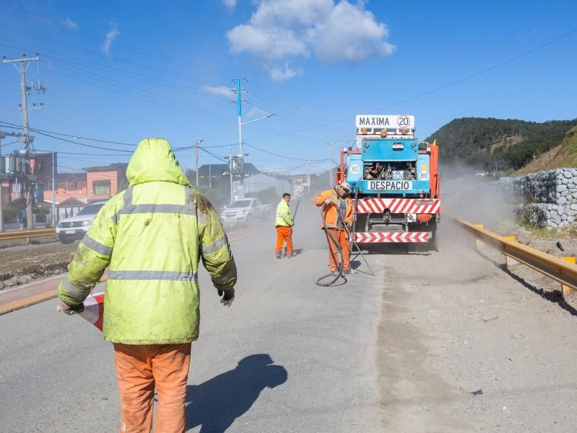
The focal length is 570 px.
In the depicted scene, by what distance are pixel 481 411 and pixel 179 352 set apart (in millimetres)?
2402

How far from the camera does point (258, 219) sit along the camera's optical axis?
35.3 metres

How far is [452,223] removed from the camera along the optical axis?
17.8 meters

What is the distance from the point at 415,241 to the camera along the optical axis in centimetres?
1386

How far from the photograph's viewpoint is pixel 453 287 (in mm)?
9430

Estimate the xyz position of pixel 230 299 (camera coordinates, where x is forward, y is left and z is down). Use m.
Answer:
(3.64, 0.37, 0.53)

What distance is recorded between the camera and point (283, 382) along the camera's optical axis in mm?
4883

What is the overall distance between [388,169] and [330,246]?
15.4 ft

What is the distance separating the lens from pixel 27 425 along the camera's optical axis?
13.3 feet

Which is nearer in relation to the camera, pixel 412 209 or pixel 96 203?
pixel 412 209

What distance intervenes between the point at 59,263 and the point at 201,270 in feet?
13.2

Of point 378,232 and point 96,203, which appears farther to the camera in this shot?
point 96,203

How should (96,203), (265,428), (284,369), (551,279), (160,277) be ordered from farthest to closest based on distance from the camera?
(96,203)
(551,279)
(284,369)
(265,428)
(160,277)

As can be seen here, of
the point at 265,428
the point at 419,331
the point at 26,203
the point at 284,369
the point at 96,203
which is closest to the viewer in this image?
the point at 265,428

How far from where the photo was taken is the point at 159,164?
3196mm

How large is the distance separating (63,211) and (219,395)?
211ft

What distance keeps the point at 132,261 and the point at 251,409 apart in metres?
1.83

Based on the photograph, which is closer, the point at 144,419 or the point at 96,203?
the point at 144,419

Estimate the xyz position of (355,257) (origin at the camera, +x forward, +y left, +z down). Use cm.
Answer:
(1364, -162, 98)

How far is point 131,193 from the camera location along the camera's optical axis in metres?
3.14

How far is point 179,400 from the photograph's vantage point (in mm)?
3132

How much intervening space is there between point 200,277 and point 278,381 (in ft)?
20.7

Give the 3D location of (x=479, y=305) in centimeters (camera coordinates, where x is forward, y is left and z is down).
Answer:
(791, -267, 124)
